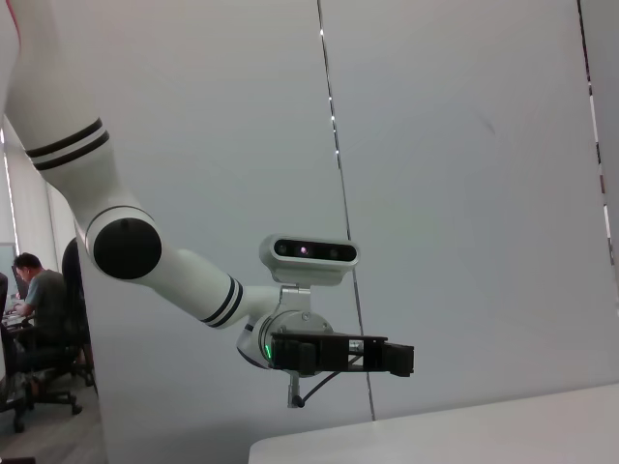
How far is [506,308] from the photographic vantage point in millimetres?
897

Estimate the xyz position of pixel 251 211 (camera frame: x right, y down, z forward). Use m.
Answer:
(-0.096, -0.033, 0.873)

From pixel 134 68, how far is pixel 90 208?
1.418 feet

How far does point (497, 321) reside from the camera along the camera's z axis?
2.943 ft

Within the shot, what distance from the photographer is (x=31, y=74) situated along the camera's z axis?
44.5 centimetres

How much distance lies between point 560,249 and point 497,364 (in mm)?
200

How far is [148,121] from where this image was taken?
2.824 feet

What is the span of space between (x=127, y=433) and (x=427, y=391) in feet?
1.47

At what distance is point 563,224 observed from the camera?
35.42 inches

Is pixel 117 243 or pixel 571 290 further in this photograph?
pixel 571 290

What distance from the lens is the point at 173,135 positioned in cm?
86.4

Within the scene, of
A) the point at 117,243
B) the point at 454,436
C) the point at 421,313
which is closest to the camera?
the point at 117,243

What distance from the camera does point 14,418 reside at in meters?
3.04

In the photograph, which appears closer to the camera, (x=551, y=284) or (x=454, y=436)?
(x=454, y=436)

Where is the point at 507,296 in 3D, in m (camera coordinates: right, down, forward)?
(0.291, 0.096, 0.897)

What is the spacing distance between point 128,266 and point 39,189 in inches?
171.51

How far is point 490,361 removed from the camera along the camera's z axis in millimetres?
897

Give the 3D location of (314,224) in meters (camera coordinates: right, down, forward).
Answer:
(-0.002, -0.013, 0.881)

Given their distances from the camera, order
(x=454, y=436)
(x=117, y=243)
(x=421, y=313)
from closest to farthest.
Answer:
(x=117, y=243), (x=454, y=436), (x=421, y=313)

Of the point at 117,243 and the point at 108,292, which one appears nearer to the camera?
the point at 117,243

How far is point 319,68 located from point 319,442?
541 mm

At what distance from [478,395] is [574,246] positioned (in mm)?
270

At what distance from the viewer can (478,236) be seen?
0.90 m
